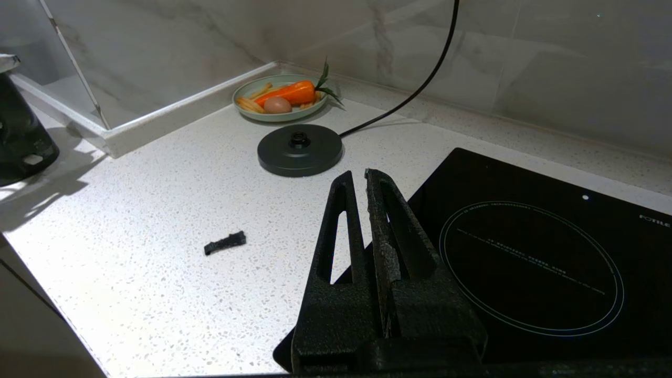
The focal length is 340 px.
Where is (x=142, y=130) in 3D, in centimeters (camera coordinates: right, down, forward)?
(-34.6, -10.5, 59.9)

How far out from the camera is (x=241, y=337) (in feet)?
1.076

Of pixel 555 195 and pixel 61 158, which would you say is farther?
pixel 61 158

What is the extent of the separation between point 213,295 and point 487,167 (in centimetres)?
42.4

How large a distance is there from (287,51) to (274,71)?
5.6 cm

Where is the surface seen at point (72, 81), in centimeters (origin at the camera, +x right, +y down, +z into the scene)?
(-42.4, -17.5, 54.0)

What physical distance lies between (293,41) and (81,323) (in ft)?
2.129

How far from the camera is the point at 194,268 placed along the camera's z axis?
395mm

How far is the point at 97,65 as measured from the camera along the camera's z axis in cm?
52.1

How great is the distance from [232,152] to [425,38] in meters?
0.384

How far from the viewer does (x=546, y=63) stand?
1.577 feet

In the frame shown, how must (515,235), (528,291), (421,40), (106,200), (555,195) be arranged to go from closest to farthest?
(528,291) → (515,235) → (555,195) → (106,200) → (421,40)

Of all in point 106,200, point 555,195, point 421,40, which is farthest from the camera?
point 421,40

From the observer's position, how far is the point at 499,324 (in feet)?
1.060

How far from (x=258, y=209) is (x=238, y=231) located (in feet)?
0.148

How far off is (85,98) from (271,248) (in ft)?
1.365

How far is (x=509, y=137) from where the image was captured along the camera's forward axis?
1.823 ft

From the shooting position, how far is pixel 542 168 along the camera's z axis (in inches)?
20.20

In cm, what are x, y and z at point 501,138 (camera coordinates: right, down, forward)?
(27.7, -8.5, 56.2)

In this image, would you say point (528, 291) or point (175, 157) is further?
point (175, 157)

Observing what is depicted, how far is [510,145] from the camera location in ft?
1.821

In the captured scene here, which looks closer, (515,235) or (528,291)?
(528,291)

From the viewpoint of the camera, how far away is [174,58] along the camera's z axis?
613 mm
